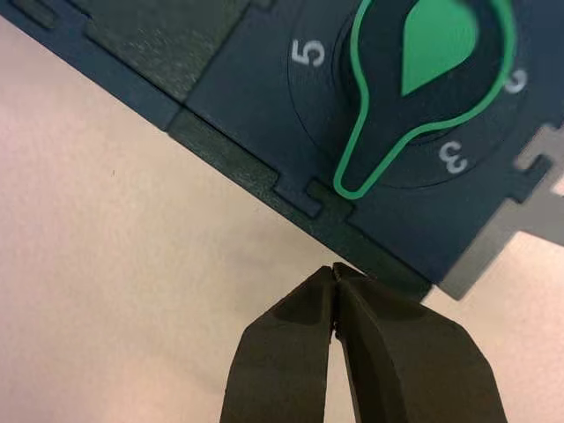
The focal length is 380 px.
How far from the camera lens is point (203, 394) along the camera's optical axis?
0.23 m

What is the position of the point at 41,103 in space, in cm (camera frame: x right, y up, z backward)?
(-13.0, 5.9, -21.4)

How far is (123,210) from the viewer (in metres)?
0.22

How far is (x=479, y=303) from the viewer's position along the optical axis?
0.21 meters

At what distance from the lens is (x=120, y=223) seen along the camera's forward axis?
0.22 meters

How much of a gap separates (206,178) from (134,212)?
0.05 m

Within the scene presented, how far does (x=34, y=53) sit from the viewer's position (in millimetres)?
211

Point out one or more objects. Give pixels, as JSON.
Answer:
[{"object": "green-edged knob", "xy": [438, 44]}]

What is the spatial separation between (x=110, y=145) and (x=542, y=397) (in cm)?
28.9

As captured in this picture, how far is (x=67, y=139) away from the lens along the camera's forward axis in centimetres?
21.5

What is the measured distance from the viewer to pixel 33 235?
0.22m

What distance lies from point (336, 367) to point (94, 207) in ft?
0.55

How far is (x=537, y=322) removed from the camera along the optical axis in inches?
8.06

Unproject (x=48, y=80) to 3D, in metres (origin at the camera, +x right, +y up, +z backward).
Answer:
(-0.126, 0.071, -0.212)

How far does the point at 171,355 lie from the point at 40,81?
0.17 metres
